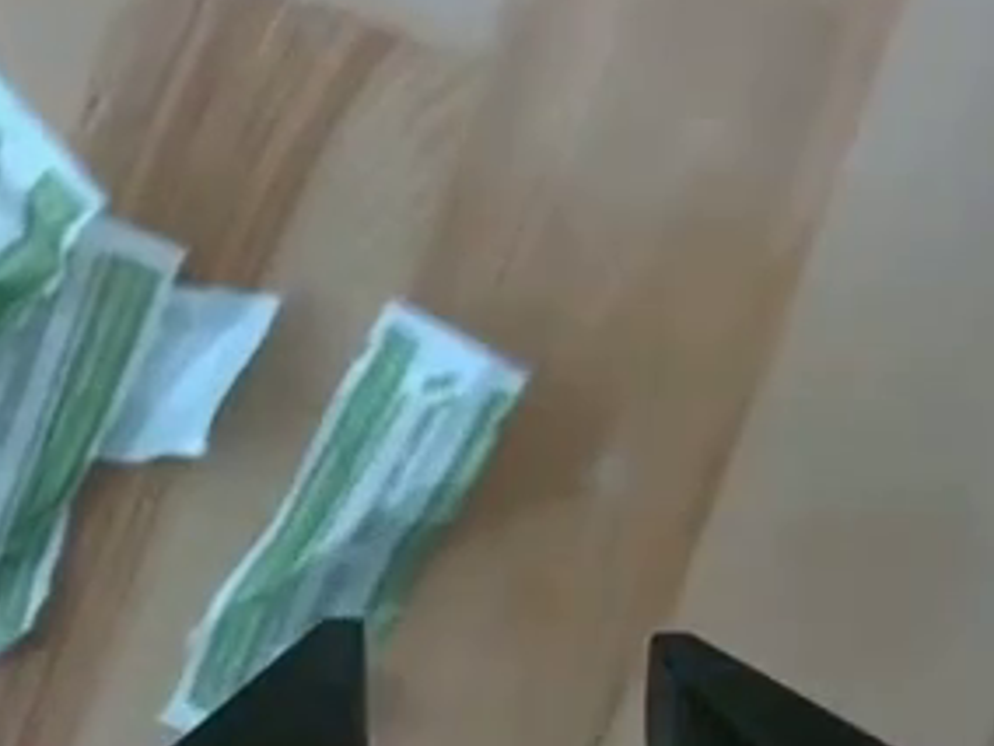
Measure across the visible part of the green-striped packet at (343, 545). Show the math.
Actual size ≈ 1.8 cm
Endpoints: (281, 509), (408, 584)
Size in the image = √((408 - 281)² + (584 - 509)²) = 147 px
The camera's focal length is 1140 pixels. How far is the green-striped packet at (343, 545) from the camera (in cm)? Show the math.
Distance = focal length · actual size / size in the image = 1140 · 1.8 / 147 = 14.0 cm
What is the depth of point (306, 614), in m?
0.14
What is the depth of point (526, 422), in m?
0.14
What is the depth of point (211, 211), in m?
0.13
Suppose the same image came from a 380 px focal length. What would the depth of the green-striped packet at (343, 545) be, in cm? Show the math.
Distance = focal length · actual size / size in the image = 380 · 1.8 / 147 = 4.7 cm
